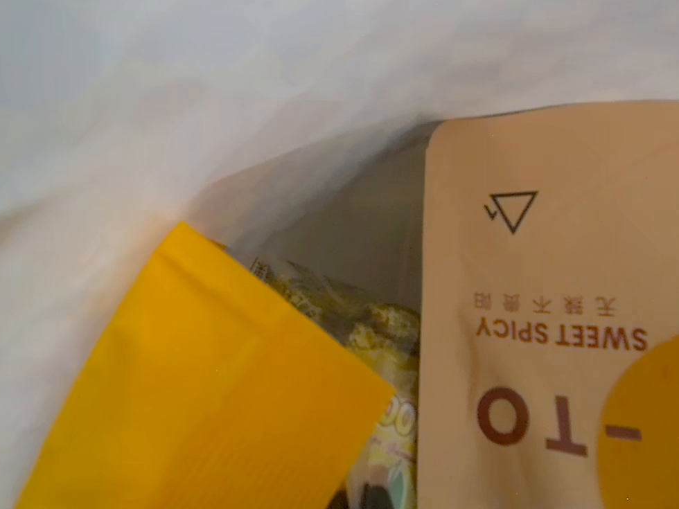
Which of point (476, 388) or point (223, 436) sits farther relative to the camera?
point (476, 388)

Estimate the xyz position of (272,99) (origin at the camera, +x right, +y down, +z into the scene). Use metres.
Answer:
(-0.011, -0.025, 0.080)

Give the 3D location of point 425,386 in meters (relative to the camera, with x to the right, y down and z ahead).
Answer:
(0.021, 0.031, 0.115)

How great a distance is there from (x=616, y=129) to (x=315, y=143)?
0.249 feet

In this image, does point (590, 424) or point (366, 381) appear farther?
point (590, 424)

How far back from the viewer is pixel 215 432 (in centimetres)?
8.2

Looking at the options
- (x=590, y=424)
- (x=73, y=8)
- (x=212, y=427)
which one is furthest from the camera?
(x=590, y=424)

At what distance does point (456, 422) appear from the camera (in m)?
0.114

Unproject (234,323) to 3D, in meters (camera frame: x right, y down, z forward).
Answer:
(-0.019, 0.012, 0.086)

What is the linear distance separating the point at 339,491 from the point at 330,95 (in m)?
0.069

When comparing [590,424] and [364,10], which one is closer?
[364,10]

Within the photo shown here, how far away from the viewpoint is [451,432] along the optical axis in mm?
113

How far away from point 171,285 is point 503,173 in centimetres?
8.5

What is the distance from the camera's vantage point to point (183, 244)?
90 millimetres

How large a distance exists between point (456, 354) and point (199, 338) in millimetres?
64

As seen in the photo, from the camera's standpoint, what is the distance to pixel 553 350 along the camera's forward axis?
11.3 centimetres

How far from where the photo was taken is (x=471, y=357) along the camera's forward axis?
11.6 cm

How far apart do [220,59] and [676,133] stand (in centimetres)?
10.9

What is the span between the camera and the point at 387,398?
8.8 cm

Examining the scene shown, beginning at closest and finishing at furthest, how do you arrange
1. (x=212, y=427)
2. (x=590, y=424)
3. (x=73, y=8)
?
(x=73, y=8), (x=212, y=427), (x=590, y=424)

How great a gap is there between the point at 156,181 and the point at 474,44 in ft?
0.203

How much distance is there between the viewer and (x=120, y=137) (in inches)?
2.54

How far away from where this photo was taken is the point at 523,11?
0.077m
